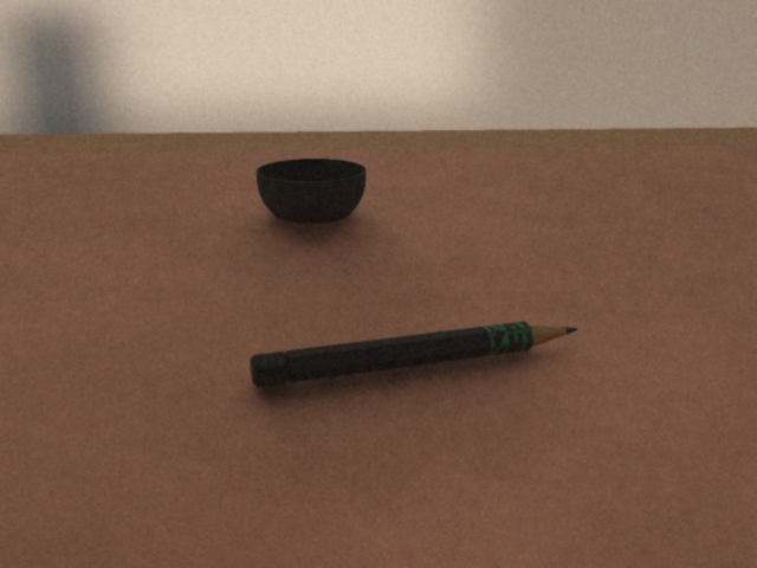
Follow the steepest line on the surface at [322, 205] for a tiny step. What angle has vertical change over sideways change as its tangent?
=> 72°.
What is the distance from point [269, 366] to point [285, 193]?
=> 16.7 cm.
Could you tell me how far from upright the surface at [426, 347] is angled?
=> 30°.
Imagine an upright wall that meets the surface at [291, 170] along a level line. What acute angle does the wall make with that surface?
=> 5°.
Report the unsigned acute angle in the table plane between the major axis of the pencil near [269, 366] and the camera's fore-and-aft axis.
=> 73°.
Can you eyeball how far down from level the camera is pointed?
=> 20°.
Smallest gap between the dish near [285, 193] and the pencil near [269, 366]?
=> 14.9 cm.
